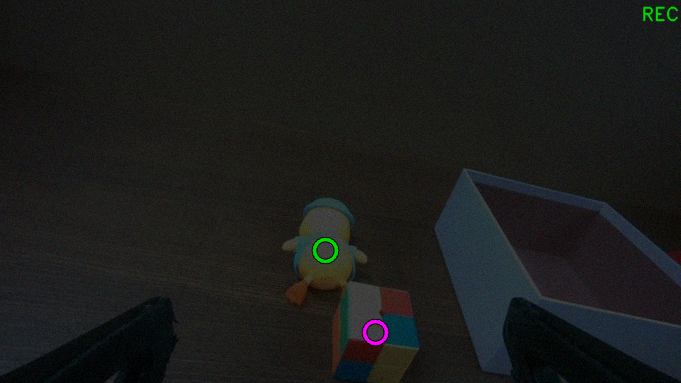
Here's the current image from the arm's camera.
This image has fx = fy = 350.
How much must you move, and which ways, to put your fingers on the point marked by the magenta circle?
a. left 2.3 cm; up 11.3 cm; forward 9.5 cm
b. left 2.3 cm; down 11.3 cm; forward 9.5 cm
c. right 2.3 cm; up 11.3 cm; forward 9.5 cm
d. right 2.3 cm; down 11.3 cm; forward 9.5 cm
d
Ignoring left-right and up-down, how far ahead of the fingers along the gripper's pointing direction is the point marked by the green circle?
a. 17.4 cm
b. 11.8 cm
a
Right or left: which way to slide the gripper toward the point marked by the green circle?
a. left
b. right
a
